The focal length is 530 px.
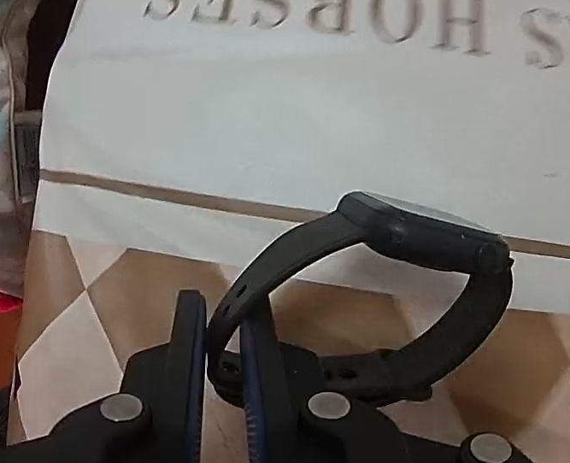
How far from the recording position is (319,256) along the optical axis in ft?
0.390

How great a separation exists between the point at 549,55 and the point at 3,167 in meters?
0.272

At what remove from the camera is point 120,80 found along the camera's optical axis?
19.7cm

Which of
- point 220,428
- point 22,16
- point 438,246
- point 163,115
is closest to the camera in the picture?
point 438,246

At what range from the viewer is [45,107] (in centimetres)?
19.8

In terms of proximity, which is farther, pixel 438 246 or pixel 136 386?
pixel 438 246

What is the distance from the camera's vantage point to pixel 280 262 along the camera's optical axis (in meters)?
0.120

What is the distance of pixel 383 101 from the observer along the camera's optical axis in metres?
0.189

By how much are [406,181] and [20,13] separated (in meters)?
0.240

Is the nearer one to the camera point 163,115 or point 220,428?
point 220,428

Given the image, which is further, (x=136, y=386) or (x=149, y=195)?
(x=149, y=195)

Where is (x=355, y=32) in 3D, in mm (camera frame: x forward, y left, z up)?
(195, -29, 77)

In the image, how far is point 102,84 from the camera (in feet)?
0.648

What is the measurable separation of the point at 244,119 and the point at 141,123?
40 mm

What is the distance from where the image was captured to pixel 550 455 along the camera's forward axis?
162mm

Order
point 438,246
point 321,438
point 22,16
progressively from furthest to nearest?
1. point 22,16
2. point 438,246
3. point 321,438

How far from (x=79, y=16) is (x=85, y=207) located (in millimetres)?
89

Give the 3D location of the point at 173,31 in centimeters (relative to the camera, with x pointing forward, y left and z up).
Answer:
(20.0, 4.5, 8.2)

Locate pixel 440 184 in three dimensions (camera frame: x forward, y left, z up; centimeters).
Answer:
(18.3, -5.6, 1.6)

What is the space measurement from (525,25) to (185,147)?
0.491 feet

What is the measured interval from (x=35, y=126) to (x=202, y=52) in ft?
0.401

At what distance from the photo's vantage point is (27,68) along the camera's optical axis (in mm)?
283

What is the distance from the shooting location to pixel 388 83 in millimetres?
190
